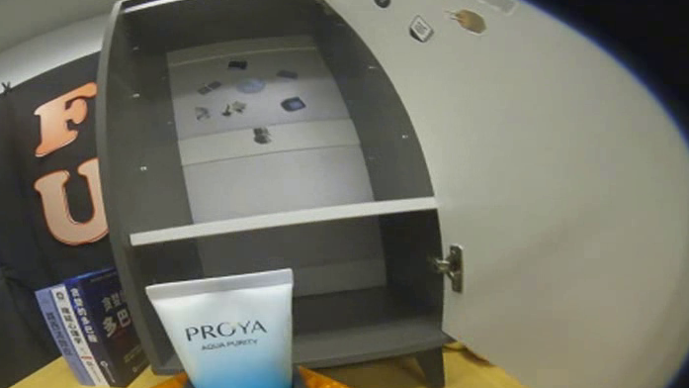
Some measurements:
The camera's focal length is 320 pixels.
* **the spot at pixel (306, 332) observed depth (cm):** 43.7
* **camera range to the spot at pixel (325, 40) (cm):** 69.3
* **distance from camera to the spot at pixel (471, 64) (cm):** 26.4
* **farther one between the spot at pixel (438, 252) and the spot at pixel (301, 142):** spot at pixel (301, 142)
* **the spot at pixel (313, 261) to the spot at pixel (325, 40) straight line (cm):** 58.1
* **farther from lens, the spot at pixel (470, 170) or the spot at pixel (313, 261):** spot at pixel (313, 261)
